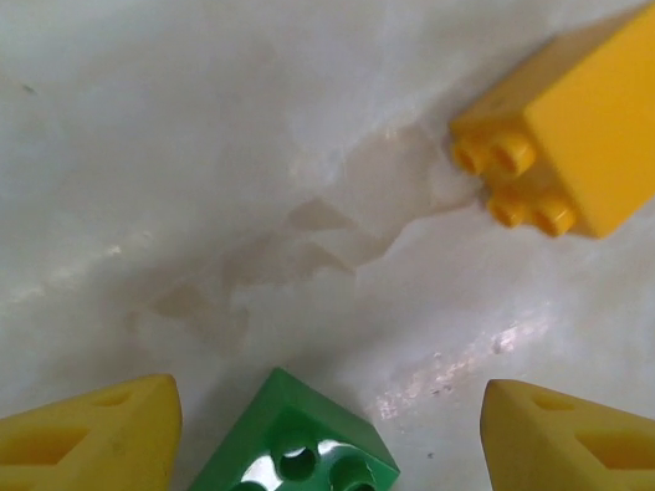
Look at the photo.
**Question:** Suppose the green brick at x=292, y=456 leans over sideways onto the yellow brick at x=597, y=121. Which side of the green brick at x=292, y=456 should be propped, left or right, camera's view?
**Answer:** right

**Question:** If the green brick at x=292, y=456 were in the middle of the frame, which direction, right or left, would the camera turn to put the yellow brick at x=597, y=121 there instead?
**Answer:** right

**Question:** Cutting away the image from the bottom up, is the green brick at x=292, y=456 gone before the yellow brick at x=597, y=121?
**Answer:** yes

